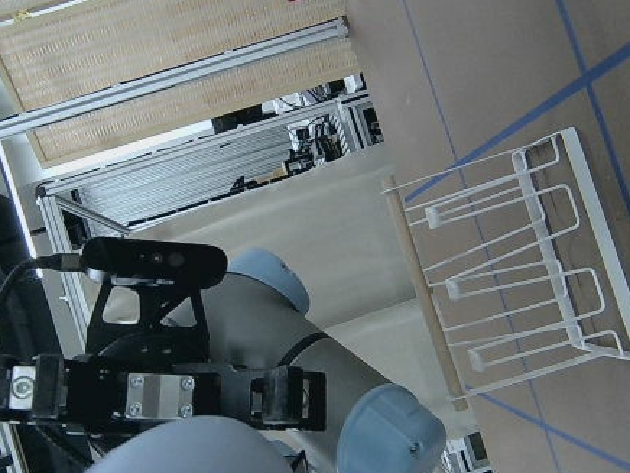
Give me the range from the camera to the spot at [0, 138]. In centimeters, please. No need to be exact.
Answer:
Roughly 139 cm.
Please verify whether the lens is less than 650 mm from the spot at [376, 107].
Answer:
no
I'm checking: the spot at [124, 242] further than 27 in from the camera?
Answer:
no
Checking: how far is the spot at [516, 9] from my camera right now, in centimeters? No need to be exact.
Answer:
I'd estimate 69 cm.
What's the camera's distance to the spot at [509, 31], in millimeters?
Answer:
It's roughly 720 mm from the lens.
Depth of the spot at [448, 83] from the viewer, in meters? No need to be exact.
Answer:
That's 0.94 m.
